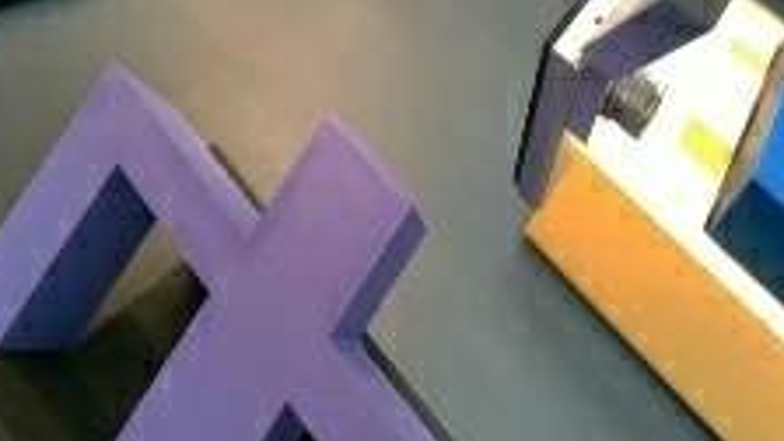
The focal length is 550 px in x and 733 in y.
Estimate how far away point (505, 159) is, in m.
0.306
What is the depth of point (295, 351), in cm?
13.5
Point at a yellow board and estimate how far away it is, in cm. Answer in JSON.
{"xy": [722, 362], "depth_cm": 22.7}
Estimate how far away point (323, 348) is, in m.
0.134
